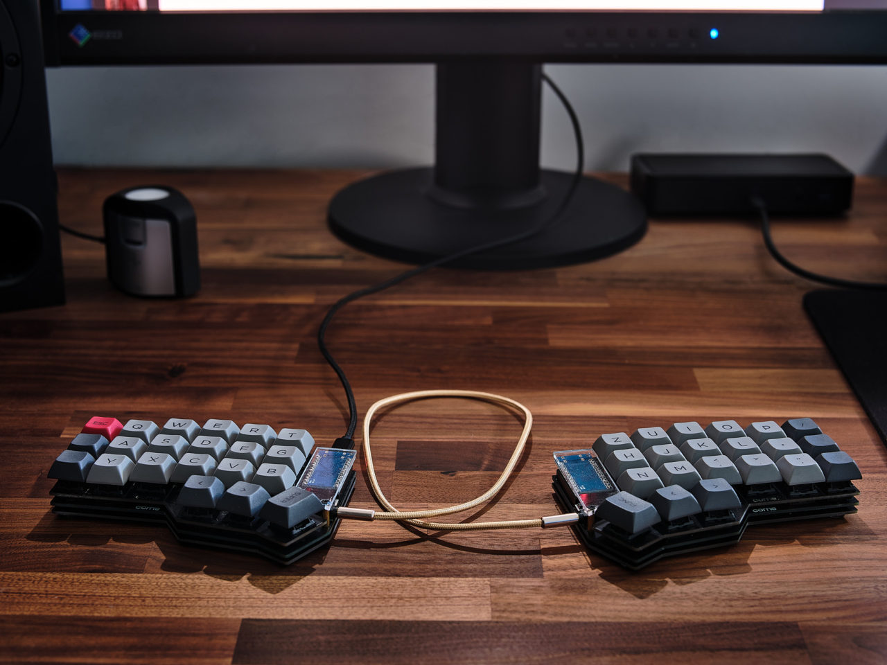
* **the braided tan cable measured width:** 71 millimeters
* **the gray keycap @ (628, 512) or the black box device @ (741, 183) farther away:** the black box device
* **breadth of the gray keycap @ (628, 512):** 29 millimeters
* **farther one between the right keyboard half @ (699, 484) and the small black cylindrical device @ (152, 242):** the small black cylindrical device
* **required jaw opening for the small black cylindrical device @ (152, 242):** 61 millimeters
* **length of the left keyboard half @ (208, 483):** 138 millimeters
